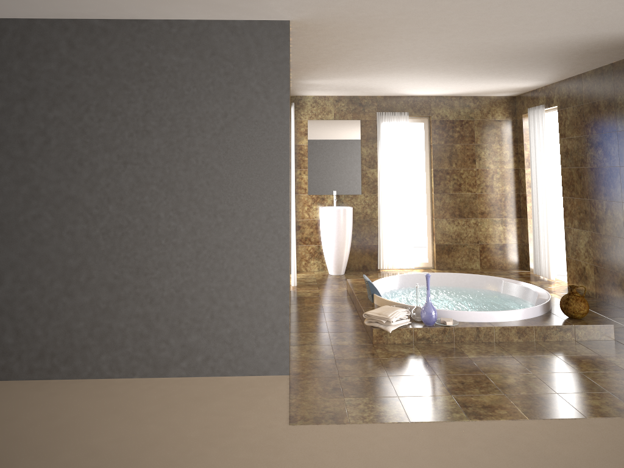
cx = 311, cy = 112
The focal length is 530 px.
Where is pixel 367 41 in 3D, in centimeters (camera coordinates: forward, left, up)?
(452, -47, 62)

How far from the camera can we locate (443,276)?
6.13 metres

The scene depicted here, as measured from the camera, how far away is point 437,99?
7.77 metres

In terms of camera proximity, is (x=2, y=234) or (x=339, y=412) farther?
(x=2, y=234)

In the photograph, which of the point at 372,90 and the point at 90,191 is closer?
the point at 90,191

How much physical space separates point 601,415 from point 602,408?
0.36ft

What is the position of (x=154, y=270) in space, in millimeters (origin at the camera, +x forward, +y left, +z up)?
(3655, 1093, -1096)

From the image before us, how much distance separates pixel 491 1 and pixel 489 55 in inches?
66.6

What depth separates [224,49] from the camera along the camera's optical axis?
3851 mm

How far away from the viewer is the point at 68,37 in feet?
12.5

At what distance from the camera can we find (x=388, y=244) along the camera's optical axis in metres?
7.49

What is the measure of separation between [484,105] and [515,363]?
4545mm

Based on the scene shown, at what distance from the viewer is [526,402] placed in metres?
3.17

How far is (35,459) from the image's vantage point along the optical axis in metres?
2.56

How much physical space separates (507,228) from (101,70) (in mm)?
6087

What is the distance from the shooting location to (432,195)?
7.65 meters

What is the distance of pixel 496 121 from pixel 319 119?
8.59ft

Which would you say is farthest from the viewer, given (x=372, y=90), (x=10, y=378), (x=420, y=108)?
(x=420, y=108)

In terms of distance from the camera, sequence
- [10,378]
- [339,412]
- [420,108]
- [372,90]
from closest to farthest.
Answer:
[339,412], [10,378], [372,90], [420,108]

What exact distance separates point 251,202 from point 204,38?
1.24 m

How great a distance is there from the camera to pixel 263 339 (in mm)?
3632

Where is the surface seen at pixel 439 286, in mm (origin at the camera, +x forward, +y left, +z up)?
(6042, -1465, -1987)
